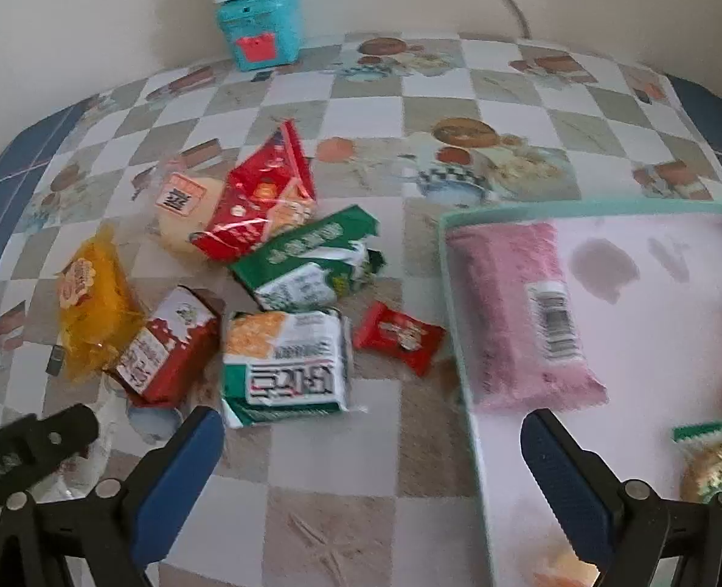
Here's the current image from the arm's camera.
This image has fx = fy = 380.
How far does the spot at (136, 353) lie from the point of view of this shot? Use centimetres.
about 18.7 cm
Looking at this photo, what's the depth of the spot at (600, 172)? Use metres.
about 0.245 m
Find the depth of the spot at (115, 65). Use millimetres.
about 383 mm
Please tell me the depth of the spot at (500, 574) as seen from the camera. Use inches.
about 5.4 in
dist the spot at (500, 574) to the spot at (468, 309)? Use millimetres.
about 139 mm
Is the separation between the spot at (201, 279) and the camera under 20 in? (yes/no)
yes
